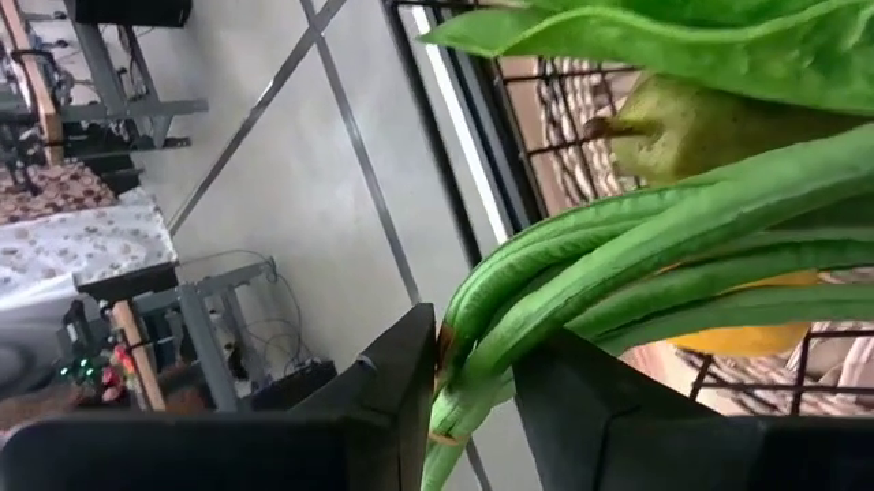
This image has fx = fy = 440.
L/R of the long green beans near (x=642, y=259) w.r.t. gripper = right
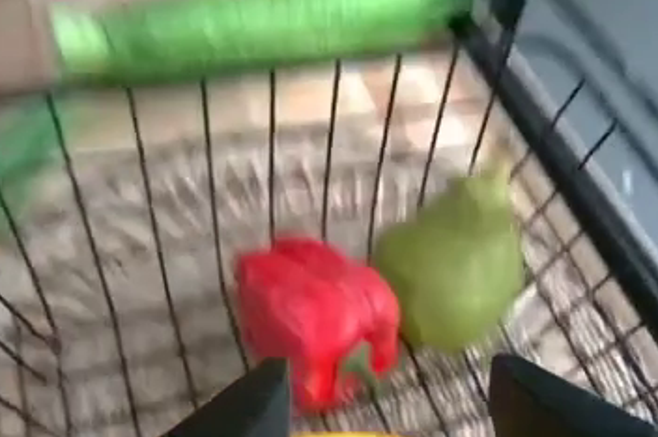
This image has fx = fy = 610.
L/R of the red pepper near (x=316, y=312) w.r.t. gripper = left
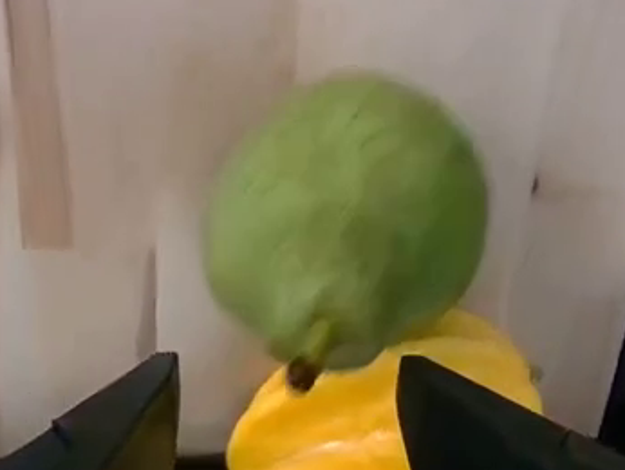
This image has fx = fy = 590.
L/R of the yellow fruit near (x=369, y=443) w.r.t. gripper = right
